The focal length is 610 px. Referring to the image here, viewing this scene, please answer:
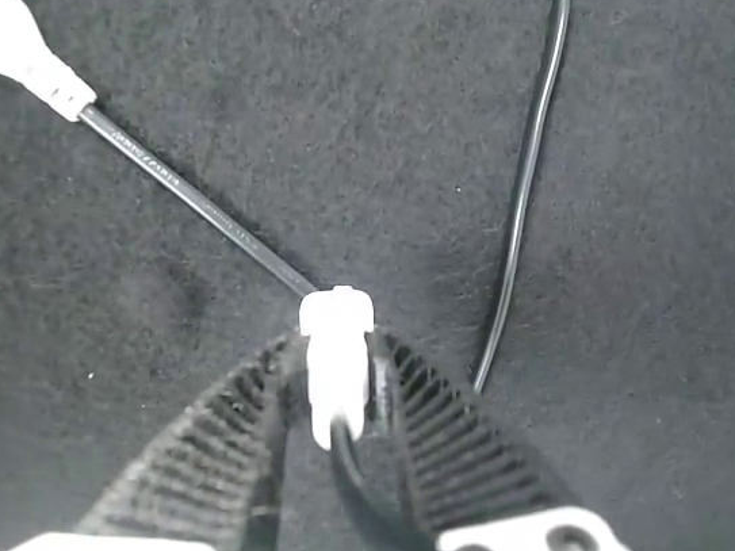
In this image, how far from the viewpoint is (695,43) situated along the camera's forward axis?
0.524ft

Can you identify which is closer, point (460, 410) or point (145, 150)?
point (460, 410)

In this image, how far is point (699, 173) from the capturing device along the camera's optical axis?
165mm

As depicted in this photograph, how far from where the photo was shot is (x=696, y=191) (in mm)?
166

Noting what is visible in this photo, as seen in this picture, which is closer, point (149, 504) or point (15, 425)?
point (149, 504)

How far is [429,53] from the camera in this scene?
0.518 feet

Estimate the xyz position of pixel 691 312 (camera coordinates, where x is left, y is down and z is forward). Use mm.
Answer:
(-91, 10, 172)

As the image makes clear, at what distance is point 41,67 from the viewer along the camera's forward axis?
0.153m

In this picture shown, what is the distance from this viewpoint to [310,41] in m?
0.157

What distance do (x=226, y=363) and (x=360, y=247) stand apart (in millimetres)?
49

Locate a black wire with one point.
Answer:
(358,490)

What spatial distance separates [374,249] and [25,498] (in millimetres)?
121

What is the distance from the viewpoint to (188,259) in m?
0.165

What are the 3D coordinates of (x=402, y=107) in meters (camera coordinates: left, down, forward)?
(-0.009, -0.044, 0.160)

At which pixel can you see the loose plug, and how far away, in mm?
[4, 30], 150 mm

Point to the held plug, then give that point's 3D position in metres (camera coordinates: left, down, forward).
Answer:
(337,367), at (0.006, 0.018, 0.122)

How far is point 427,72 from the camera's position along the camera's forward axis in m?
0.159

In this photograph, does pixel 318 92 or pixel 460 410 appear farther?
pixel 318 92

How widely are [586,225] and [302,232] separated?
77 mm
